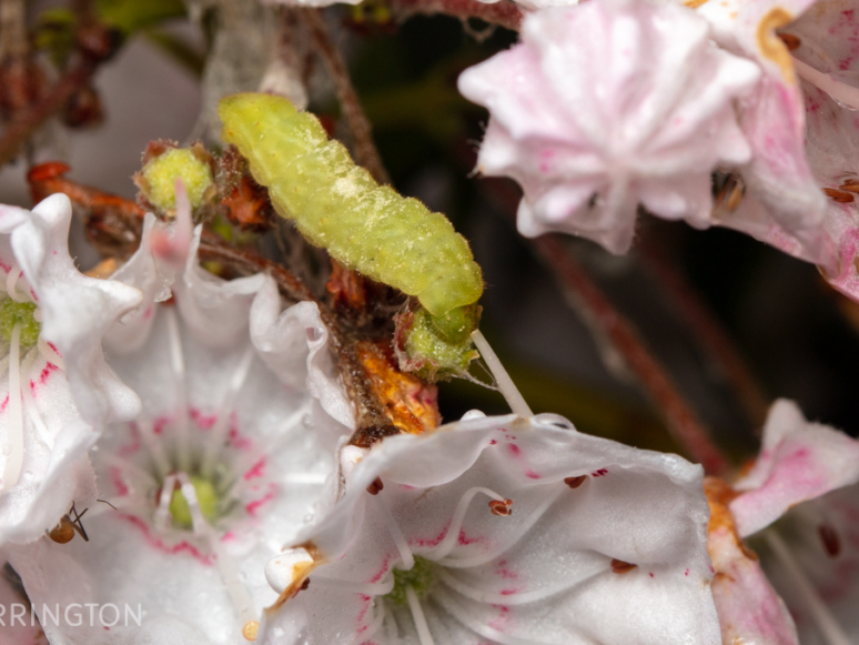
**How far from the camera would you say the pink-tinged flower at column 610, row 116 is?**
0.082 m

